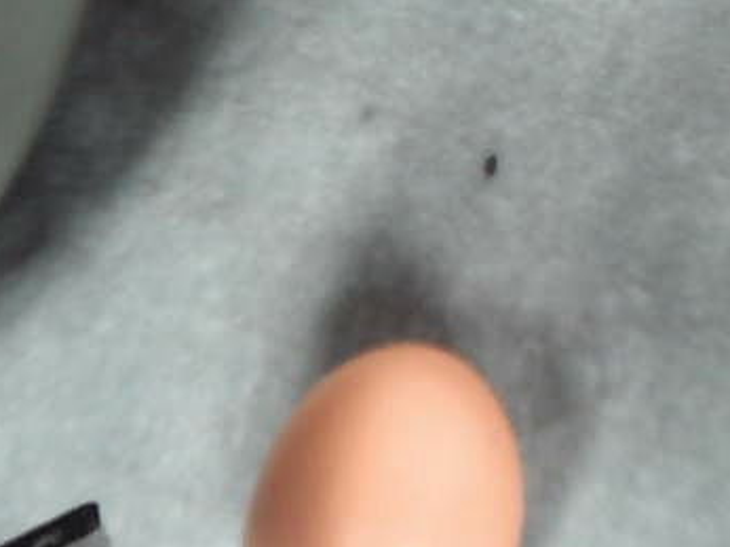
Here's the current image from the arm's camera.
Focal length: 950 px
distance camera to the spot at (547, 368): 16.9 centimeters
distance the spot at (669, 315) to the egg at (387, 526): 6.6 centimeters
